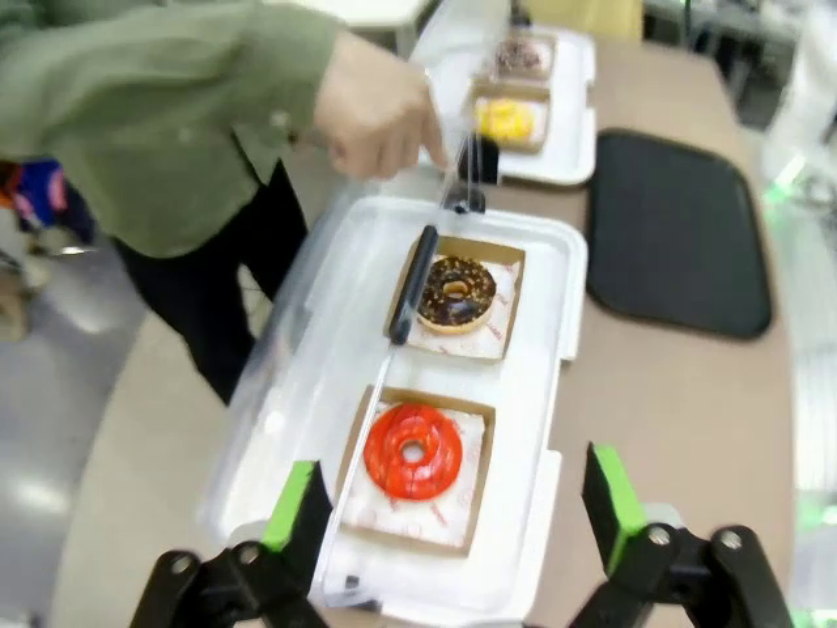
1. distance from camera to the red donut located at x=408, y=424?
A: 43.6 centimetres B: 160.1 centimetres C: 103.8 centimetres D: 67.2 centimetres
A
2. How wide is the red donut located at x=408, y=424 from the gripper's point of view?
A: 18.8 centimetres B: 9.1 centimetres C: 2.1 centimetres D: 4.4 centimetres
B
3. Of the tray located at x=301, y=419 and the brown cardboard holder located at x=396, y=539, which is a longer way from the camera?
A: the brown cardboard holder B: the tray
B
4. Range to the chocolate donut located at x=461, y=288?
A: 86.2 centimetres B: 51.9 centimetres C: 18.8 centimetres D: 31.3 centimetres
B
